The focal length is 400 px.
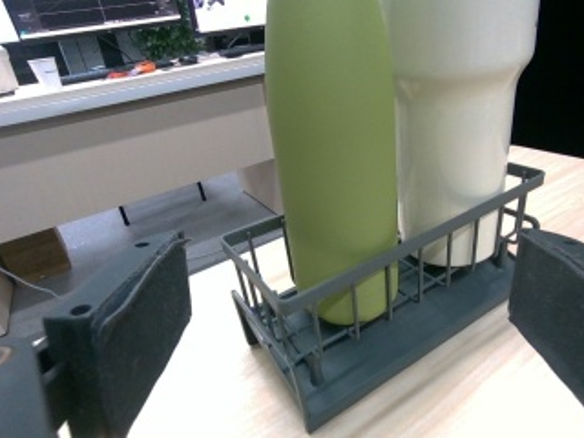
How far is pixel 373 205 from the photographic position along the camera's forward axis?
0.216m

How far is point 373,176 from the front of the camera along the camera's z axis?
0.682 feet

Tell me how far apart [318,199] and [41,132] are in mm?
1346

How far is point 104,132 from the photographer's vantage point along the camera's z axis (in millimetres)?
1358

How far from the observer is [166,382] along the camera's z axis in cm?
30.2

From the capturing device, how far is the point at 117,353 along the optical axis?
0.070 meters

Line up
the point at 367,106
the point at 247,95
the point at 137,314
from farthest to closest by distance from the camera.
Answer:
the point at 247,95
the point at 367,106
the point at 137,314

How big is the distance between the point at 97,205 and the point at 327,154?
1441 mm

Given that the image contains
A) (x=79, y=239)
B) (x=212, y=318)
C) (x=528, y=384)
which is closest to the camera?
(x=528, y=384)

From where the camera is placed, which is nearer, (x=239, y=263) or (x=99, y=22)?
(x=239, y=263)

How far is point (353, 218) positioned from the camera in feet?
0.705

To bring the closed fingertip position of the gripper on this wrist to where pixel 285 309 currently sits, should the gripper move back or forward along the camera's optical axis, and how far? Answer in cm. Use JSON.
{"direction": "forward", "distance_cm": 8.9}

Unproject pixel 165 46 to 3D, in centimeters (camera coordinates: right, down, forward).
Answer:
(-105.9, -145.1, 340.0)

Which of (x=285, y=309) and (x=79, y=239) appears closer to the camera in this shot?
(x=285, y=309)

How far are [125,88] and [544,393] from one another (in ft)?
4.575

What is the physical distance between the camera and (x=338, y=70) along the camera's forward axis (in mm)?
181

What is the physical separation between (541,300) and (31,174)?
1.518 metres

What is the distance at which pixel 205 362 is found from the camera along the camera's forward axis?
31.3cm

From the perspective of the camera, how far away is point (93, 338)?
64 millimetres

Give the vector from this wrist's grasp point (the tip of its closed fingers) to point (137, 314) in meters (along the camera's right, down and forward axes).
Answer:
(-0.046, 0.010, -0.036)

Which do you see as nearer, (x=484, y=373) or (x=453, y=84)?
(x=453, y=84)

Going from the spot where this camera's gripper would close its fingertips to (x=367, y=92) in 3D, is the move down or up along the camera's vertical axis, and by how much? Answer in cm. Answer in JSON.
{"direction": "up", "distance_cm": 6.9}

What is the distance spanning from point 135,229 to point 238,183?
64.1cm

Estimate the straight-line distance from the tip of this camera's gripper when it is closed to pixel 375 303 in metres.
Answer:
0.145

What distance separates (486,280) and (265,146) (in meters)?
1.452

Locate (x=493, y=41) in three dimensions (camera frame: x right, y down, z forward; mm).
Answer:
(111, -98, 210)

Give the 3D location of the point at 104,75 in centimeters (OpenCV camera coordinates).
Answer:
(-66.4, -51.2, 145.7)
